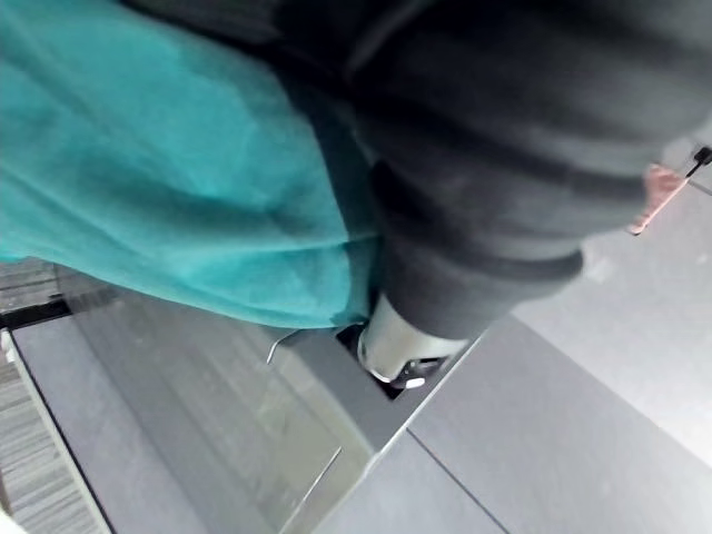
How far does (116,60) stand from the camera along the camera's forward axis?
7.3 centimetres

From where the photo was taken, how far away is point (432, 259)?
8.1cm

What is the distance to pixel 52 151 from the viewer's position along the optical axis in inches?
3.03

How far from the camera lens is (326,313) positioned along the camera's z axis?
3.85 inches

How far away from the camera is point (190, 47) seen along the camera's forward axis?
73 millimetres

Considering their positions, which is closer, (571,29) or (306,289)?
(571,29)

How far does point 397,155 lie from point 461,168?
0.013 metres

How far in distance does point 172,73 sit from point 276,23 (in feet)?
0.083

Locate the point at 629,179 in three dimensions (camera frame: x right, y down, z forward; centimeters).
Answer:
(6.1, -2.3, 7.7)

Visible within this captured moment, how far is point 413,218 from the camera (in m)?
0.077

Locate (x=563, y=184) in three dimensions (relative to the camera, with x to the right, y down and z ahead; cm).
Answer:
(4.1, -2.0, 7.0)

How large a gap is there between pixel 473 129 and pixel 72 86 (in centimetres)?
8.7

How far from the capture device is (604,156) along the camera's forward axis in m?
0.069

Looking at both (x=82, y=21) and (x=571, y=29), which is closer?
(x=571, y=29)

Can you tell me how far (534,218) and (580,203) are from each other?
1.4 centimetres

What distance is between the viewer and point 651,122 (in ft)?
0.198

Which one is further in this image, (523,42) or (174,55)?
(174,55)

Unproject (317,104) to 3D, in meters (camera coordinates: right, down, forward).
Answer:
(-0.011, -0.042, 0.081)

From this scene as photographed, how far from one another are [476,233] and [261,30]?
0.064 metres

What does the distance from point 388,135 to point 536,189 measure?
0.102 feet

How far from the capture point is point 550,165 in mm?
66
